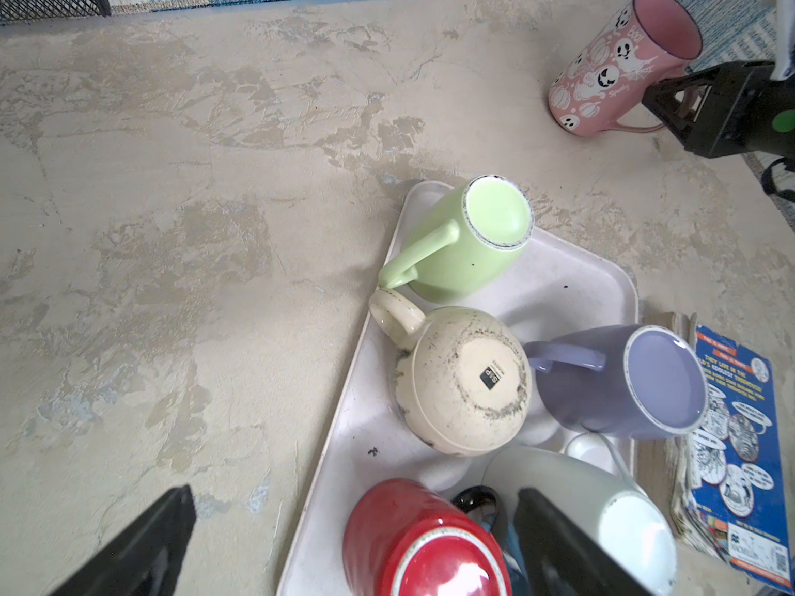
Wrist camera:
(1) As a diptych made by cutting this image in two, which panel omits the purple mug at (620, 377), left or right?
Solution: left
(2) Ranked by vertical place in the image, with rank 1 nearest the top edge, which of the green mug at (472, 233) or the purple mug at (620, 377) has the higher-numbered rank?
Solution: the purple mug
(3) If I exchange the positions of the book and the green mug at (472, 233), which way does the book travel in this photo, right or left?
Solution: left
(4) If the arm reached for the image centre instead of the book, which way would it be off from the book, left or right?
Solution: left
